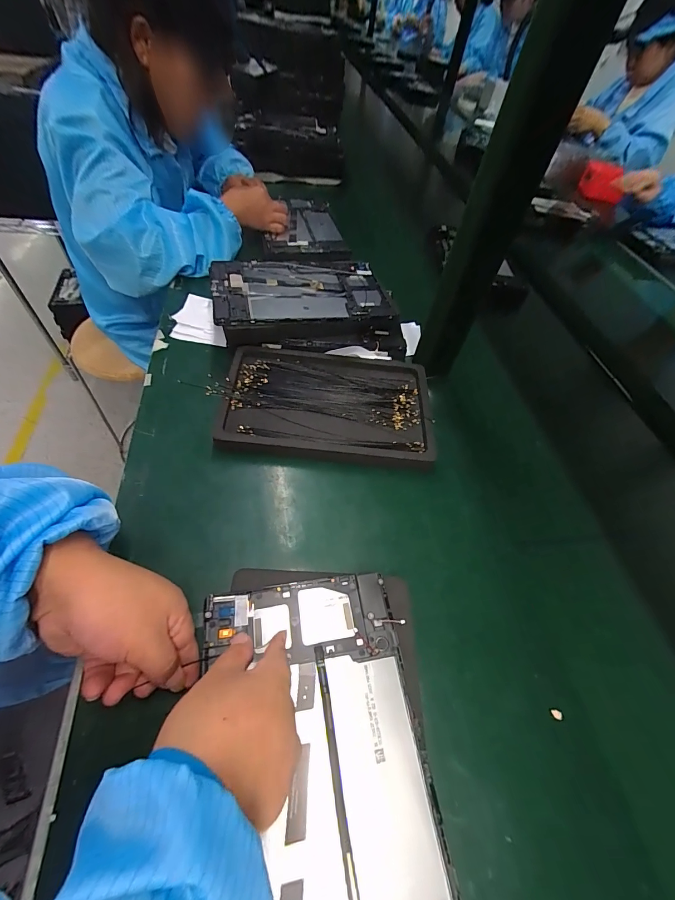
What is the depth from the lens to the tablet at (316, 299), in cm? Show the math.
Opposite edges: (212, 305), (389, 296)
Real span parallel to the image plane ≈ 25.8 cm
Span in the image = sqrt((389 - 212)^2 + (305 - 296)^2) = 177 px
Focal length ≈ 360 px
Depth = focal length * real span / span in the image = 360 * 25.8 / 177 = 52.5 cm
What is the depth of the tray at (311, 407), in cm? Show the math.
Opposite edges: (223, 400), (432, 419)
Real span parallel to the image plane ≈ 25.6 cm
Span in the image = sqrt((432 - 223)^2 + (419 - 400)^2) = 210 px
Depth = focal length * real span / span in the image = 360 * 25.6 / 210 = 43.9 cm
